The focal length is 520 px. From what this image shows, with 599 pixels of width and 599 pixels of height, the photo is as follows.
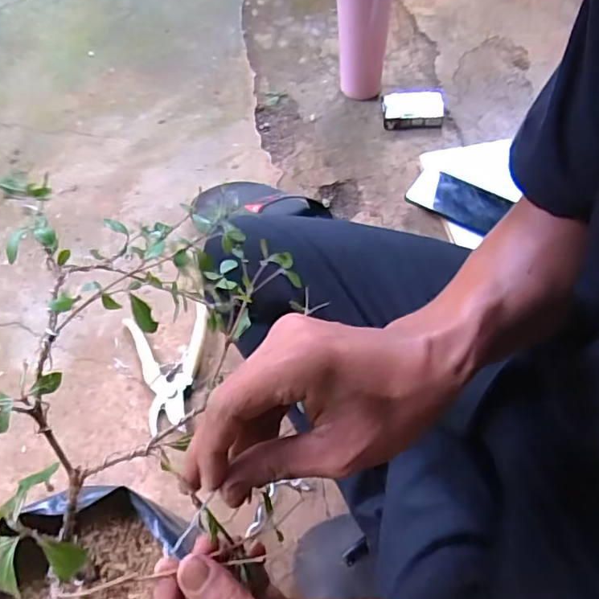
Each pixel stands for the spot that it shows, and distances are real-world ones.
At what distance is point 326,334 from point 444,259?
30.0cm

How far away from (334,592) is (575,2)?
1.164 metres

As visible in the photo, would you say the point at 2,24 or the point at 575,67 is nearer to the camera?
the point at 575,67

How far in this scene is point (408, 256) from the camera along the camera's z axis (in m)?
0.505

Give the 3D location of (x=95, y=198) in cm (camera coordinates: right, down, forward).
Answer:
(-31.0, -15.4, 76.8)

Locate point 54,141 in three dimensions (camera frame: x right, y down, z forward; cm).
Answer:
(-41.1, -26.4, 84.1)

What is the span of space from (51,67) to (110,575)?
3.022 feet

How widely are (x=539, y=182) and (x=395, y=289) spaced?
0.170m

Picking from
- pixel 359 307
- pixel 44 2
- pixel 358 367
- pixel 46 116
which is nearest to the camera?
pixel 358 367

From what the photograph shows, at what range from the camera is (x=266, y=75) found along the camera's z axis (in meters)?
0.905

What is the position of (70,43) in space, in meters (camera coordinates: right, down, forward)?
(-0.459, -0.513, 0.989)

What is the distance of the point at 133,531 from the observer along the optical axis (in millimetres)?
413

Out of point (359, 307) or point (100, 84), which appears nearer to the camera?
point (359, 307)

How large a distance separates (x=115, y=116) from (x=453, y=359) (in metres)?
0.795

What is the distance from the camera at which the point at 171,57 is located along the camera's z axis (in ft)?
3.106

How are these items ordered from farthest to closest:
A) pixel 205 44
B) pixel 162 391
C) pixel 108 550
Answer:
pixel 205 44
pixel 162 391
pixel 108 550

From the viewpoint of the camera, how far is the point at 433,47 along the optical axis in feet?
3.107

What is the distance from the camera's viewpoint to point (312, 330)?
0.240m

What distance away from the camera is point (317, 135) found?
0.825 meters

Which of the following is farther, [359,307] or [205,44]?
[205,44]

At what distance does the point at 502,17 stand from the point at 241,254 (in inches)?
39.27

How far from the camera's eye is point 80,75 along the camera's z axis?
93.4 centimetres

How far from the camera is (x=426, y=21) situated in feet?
3.266
